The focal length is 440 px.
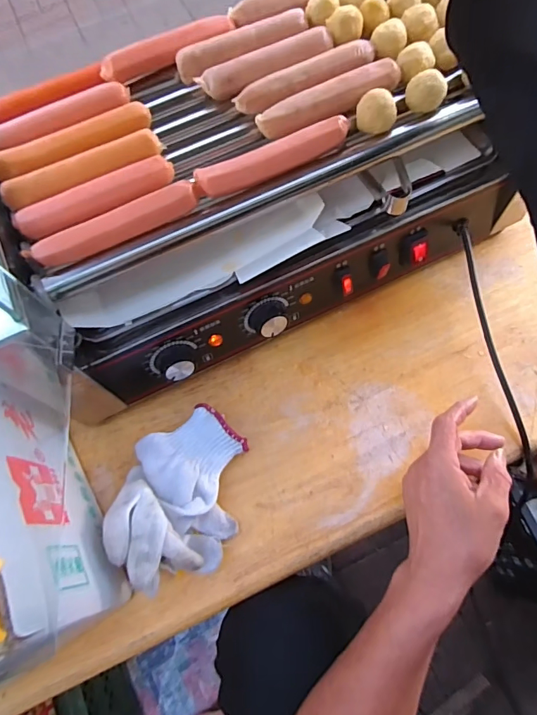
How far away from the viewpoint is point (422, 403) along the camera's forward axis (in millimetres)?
497

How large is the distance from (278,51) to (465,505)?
0.433 m

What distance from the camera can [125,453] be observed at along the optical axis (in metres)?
0.491

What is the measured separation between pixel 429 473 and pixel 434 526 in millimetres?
43

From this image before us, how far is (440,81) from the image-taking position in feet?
1.246

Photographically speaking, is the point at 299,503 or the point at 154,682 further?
the point at 154,682

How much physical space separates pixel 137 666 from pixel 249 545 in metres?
0.643

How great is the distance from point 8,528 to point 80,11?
2105 millimetres

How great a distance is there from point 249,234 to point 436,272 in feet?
0.838

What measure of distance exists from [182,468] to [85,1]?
208.4 cm

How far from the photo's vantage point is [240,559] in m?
0.447

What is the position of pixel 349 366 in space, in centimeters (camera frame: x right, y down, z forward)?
(9.5, 1.0, 51.4)

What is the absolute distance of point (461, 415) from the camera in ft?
1.328

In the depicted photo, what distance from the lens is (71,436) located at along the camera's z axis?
19.56 inches

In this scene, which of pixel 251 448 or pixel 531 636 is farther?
pixel 531 636

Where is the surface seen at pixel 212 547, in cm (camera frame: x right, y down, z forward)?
(-5.4, 18.1, 42.3)

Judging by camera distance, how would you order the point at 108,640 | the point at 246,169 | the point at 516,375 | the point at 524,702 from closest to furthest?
the point at 246,169
the point at 108,640
the point at 516,375
the point at 524,702

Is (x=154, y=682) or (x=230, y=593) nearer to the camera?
(x=230, y=593)

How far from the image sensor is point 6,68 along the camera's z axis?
1.587 metres

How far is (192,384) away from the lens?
516 mm

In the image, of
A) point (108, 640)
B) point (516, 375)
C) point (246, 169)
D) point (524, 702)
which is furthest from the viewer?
point (524, 702)

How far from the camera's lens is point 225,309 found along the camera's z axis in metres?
0.446

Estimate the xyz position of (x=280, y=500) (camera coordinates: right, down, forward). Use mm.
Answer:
(13, 151, 466)
